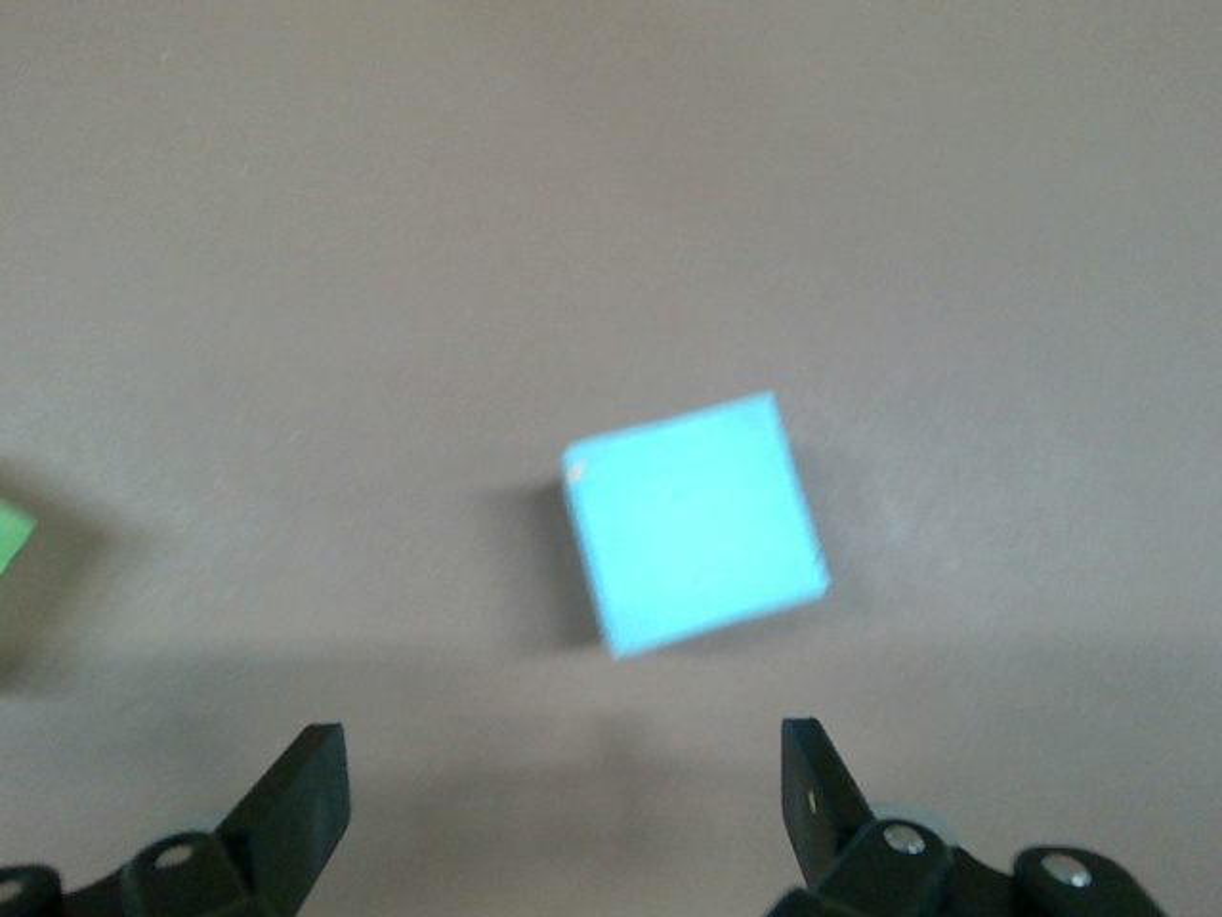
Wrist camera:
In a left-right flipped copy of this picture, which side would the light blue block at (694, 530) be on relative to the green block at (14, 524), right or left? left
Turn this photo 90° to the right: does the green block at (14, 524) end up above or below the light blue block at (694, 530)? above
